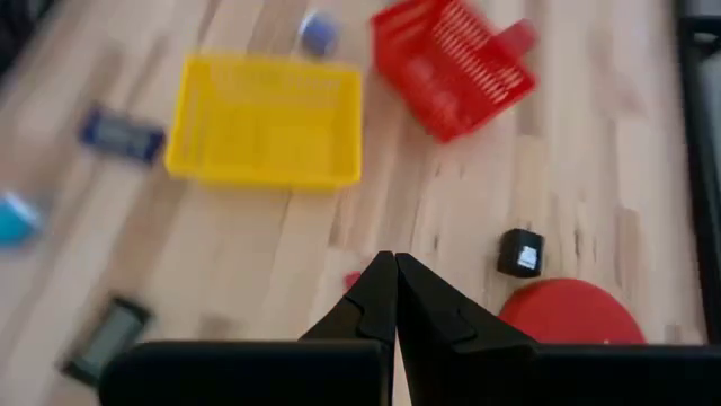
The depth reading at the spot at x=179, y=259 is 31.5 cm.
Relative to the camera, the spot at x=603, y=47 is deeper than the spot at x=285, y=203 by 13.7 cm.
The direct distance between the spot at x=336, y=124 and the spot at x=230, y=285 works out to 18.5 cm.
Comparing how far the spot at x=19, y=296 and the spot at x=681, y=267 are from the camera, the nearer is the spot at x=19, y=296.
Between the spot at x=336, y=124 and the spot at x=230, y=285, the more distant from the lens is the spot at x=336, y=124.
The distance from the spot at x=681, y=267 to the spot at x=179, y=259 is 51.6 cm.
